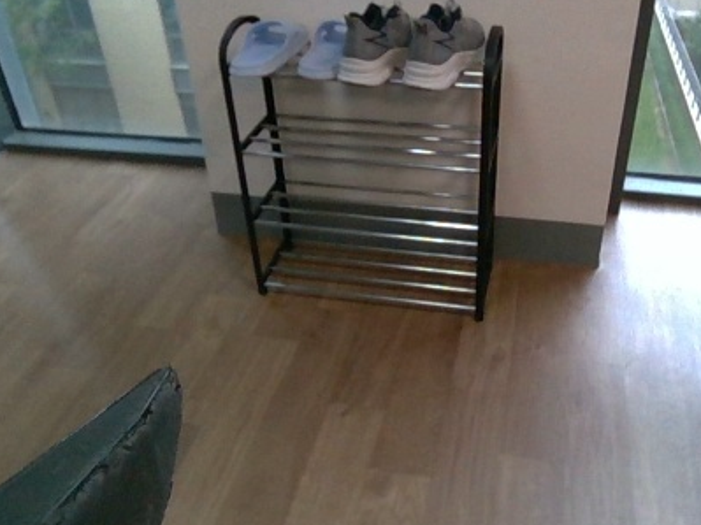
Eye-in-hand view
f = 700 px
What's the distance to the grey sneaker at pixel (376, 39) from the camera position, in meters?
1.111 m
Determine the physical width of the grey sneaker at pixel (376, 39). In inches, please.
3.8 in
